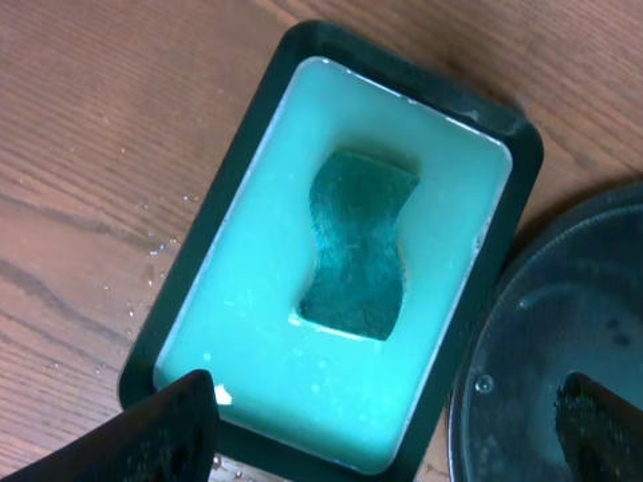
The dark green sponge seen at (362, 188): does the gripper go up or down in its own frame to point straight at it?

down

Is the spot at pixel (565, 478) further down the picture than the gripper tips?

yes

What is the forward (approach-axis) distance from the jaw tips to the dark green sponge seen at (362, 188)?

20.0 centimetres

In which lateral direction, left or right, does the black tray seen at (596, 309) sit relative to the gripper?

right

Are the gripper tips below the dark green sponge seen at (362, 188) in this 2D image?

yes

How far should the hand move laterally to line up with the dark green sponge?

left 1.6 centimetres

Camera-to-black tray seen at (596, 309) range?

32.9 centimetres

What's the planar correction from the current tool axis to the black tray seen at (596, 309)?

right 15.9 centimetres, down 11.9 centimetres

